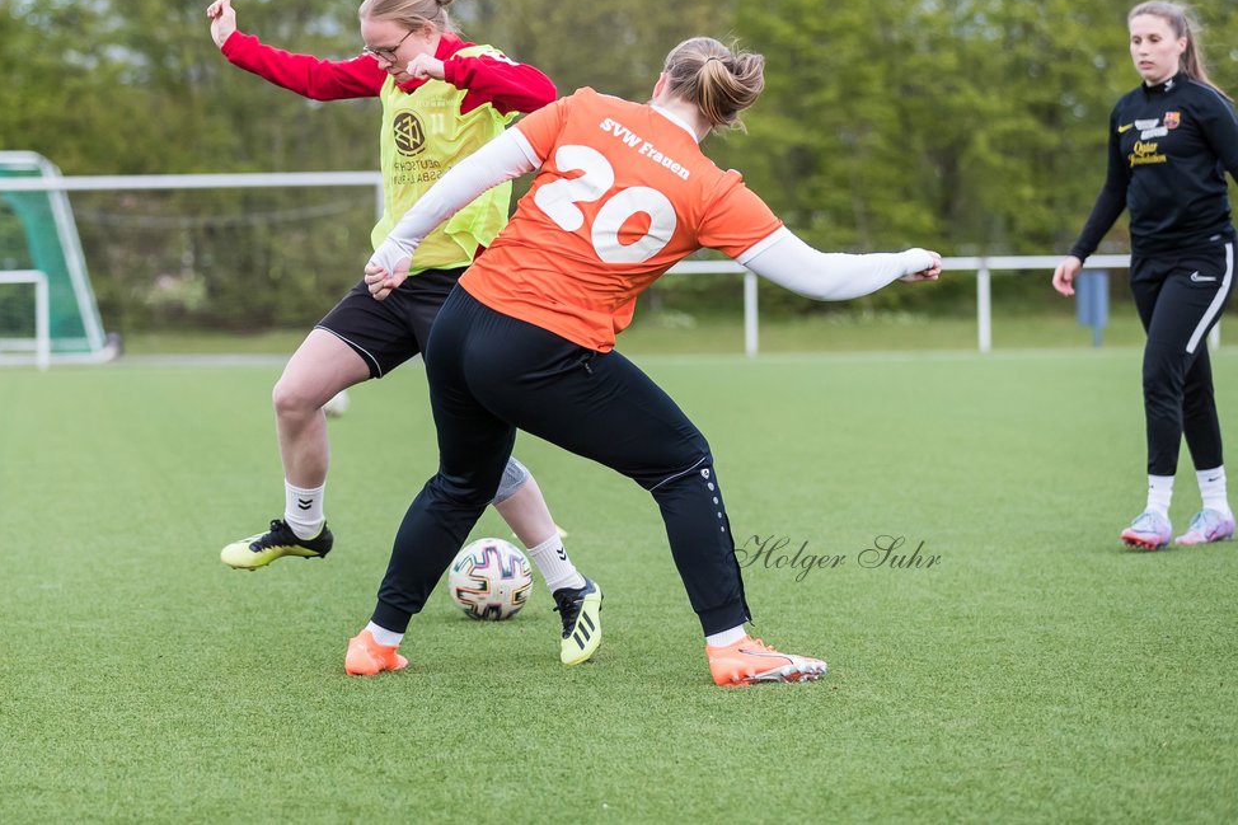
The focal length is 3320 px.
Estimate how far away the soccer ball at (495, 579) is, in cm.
991.4
